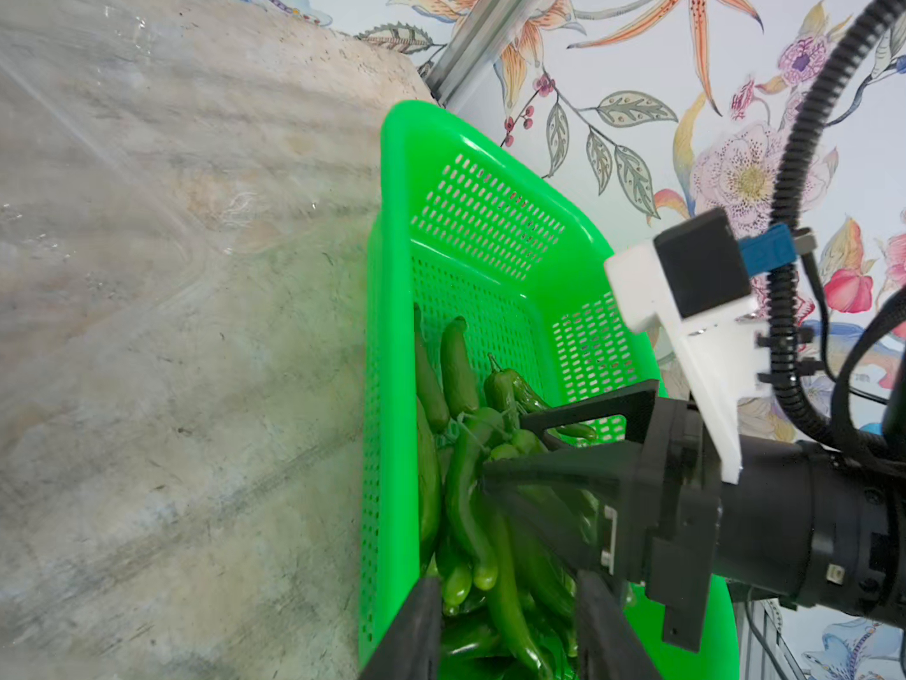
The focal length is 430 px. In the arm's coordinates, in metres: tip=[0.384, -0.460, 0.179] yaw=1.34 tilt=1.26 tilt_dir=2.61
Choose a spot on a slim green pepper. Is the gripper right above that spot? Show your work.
Slim green pepper: pixel (455, 361)
Where the gripper would land: (258, 663)
Gap right in the image ≈ 0.057 m
Gap up in the image ≈ 0.161 m
Image right, in the arm's axes = (cos(yaw), sin(yaw)) = (cos(1.34), sin(1.34)) = (0.229, 0.973)
Image up, in the arm's axes = (-sin(yaw), cos(yaw)) = (-0.973, 0.229)
Move = gap right × image right + gap up × image up = 0.057 × (0.229, 0.973) + 0.161 × (-0.973, 0.229) = (-0.144, 0.092) m
Goal = tip + move = (0.384, -0.460) + (-0.144, 0.092) = (0.240, -0.368) m
Distance to move = √((-0.144)² + 0.092²) = 0.171 m
Lined up (within 0.02 m)? 0.171 ≥ 0.02, so no
